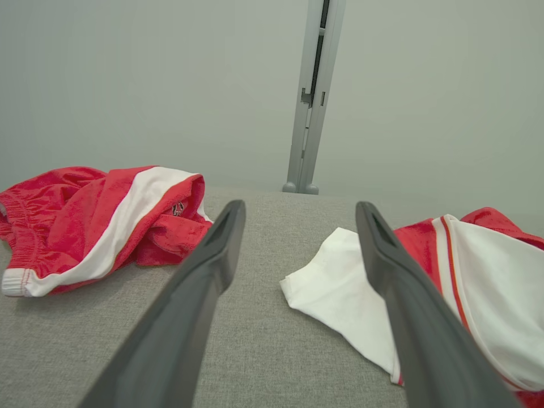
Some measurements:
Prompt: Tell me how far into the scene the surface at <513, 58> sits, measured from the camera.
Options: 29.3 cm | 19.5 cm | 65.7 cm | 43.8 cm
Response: 65.7 cm

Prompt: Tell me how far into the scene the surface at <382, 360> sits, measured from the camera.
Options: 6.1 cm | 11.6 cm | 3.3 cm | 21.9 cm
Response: 21.9 cm

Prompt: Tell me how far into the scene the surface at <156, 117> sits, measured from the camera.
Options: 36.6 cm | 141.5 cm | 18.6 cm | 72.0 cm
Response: 72.0 cm

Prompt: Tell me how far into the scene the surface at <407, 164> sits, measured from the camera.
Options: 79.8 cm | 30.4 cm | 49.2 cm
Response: 79.8 cm

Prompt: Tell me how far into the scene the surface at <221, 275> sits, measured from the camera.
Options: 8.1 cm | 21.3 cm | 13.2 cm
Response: 8.1 cm

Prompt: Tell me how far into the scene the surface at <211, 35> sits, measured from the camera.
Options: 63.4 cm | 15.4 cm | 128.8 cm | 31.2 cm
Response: 63.4 cm

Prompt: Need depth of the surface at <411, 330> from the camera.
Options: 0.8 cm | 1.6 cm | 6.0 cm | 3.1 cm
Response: 6.0 cm

